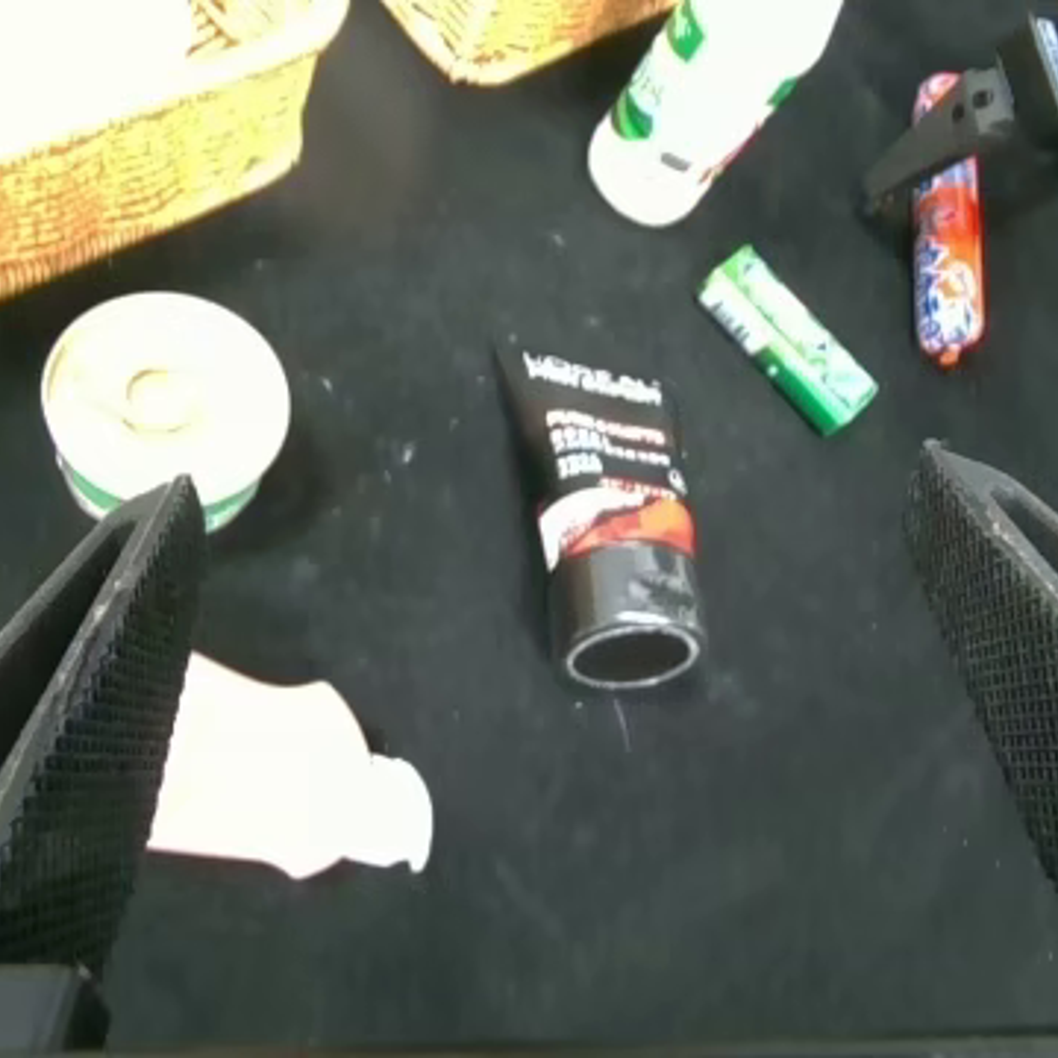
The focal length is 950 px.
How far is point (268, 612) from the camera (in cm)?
28.7
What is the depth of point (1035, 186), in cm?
45.6
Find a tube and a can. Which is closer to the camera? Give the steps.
Tube: pixel (598, 427), depth ≈ 32.3 cm
Can: pixel (166, 407), depth ≈ 26.3 cm
Compare the depths: 26.3 < 32.3
Closer to the camera: can
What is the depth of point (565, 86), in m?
0.415
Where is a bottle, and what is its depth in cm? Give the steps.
Location: (277, 794)
Endpoints: (283, 871), (324, 687)
Span in pixels = √((324 − 283)² + (871 − 687)²) = 189 px
Actual span ≈ 4.9 cm
Distance = focal length × actual span / span in pixels = 950 × 4.9 / 189 = 24.6 cm
